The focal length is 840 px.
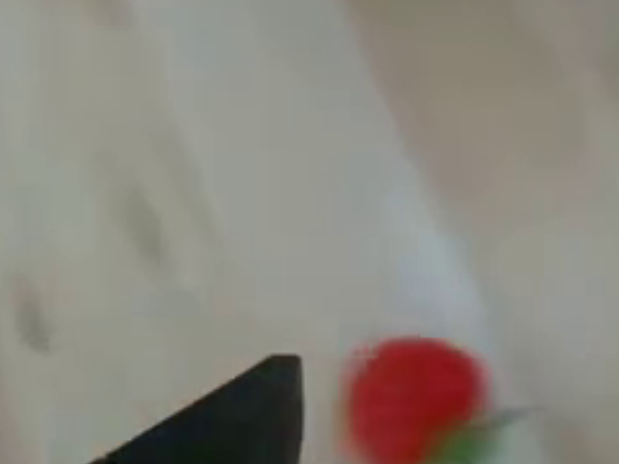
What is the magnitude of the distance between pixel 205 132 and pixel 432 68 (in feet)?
0.16

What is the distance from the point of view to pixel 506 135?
0.17m

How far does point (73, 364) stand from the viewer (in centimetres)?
16.5

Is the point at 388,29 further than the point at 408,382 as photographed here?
Yes

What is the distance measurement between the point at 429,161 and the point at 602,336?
49 mm

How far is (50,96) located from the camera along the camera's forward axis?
0.18 metres

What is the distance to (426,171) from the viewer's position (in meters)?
0.17

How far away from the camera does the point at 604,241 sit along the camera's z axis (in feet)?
0.52

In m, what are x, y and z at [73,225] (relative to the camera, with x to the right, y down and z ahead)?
(-0.046, -0.001, 0.172)

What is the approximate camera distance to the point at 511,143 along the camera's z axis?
0.17 m

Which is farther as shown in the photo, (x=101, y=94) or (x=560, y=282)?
(x=101, y=94)

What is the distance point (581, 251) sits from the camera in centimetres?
15.9

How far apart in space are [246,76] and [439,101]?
4.0cm

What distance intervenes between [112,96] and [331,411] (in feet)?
0.26

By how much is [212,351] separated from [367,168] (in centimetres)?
4.7

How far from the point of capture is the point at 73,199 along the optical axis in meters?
0.17

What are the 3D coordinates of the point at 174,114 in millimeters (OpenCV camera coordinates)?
(-27, -24, 176)

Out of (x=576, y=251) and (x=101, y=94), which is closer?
(x=576, y=251)

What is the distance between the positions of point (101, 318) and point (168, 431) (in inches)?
3.46

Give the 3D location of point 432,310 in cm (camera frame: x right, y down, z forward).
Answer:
(2.4, 1.5, 15.9)

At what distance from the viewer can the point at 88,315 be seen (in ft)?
0.55
